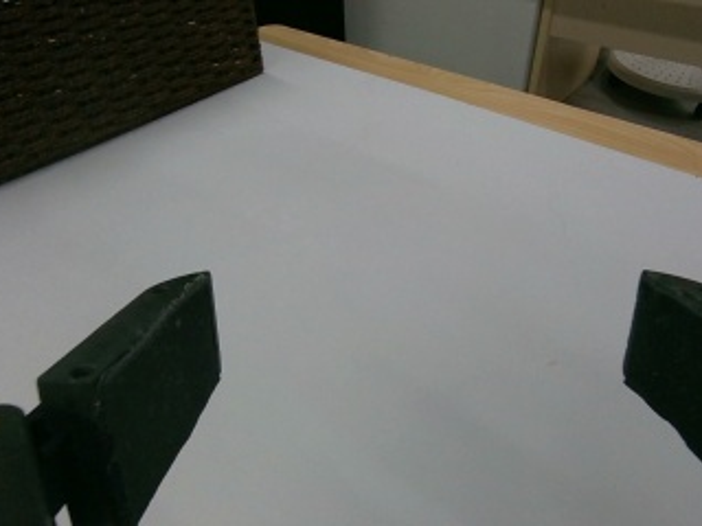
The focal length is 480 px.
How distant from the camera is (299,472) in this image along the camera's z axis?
0.211 metres

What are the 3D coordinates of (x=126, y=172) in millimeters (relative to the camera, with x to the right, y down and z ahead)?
(-183, -75, 400)

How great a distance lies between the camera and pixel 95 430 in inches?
2.51

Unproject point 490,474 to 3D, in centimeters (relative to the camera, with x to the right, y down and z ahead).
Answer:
(6.0, 9.2, 20.2)

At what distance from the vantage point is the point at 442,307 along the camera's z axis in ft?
0.890

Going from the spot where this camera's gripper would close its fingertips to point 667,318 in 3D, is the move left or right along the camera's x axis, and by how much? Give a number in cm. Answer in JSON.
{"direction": "right", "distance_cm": 4.1}

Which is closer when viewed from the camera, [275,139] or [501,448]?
[501,448]

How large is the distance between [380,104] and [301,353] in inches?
11.46

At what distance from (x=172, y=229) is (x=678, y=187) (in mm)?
366

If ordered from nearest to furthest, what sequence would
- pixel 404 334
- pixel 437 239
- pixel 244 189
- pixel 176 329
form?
1. pixel 176 329
2. pixel 404 334
3. pixel 437 239
4. pixel 244 189

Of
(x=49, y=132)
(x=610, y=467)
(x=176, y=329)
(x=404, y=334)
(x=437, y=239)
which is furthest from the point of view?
(x=49, y=132)

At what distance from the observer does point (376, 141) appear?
40.8 cm

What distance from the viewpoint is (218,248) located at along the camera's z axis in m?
0.323

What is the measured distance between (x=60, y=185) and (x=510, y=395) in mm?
372

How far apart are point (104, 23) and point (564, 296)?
16.10 inches

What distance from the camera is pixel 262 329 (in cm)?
27.0

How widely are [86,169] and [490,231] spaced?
0.329 meters

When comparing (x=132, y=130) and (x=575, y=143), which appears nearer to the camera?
(x=575, y=143)

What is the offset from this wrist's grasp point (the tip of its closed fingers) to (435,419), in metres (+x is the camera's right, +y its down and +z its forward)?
(0.025, 0.068, 0.111)

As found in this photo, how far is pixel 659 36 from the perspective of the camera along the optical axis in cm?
116.7

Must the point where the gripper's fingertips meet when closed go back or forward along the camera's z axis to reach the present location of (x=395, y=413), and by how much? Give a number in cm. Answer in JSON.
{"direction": "forward", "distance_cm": 11.5}

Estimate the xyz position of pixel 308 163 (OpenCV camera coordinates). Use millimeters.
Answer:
(-34, -81, 391)

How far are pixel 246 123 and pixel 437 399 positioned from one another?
0.323 m

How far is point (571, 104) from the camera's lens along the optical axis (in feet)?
5.463

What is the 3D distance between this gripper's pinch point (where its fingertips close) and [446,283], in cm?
17.8

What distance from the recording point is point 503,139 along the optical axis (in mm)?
397

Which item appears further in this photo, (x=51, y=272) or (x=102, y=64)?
(x=102, y=64)
